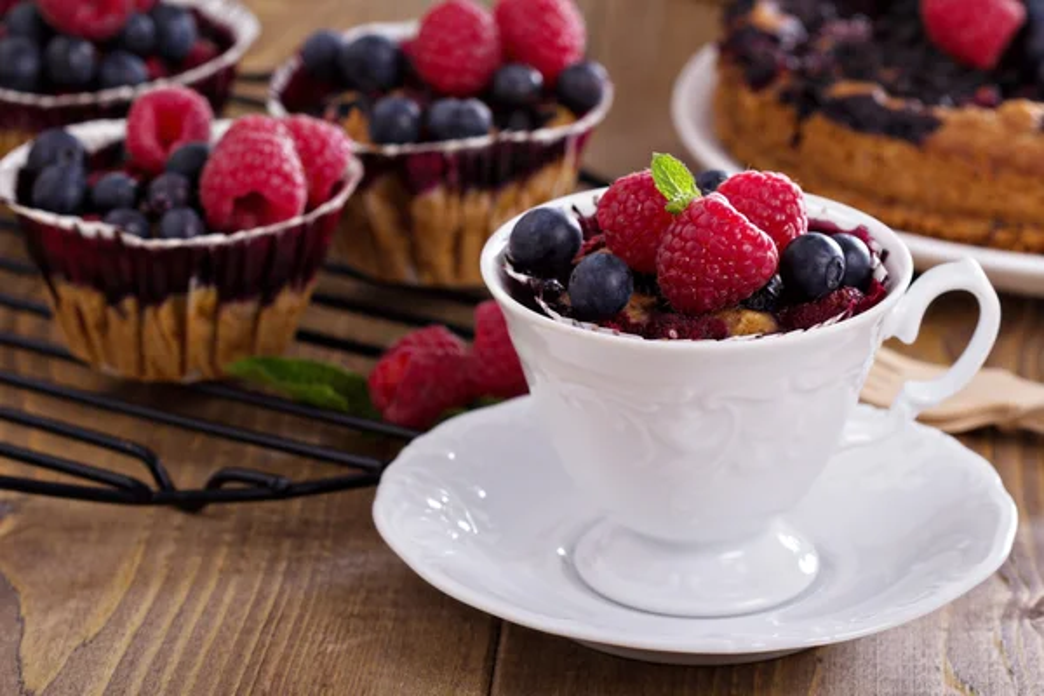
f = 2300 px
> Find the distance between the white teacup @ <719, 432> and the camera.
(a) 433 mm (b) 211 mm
(a) 433 mm
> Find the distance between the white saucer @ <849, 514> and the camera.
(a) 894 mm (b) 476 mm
(b) 476 mm
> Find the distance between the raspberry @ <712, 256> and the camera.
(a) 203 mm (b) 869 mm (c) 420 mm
(c) 420 mm
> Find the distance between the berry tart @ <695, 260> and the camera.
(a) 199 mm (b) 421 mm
(b) 421 mm
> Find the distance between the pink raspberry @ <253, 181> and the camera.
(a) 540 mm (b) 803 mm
(a) 540 mm
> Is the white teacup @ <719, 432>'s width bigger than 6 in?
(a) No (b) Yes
(a) No
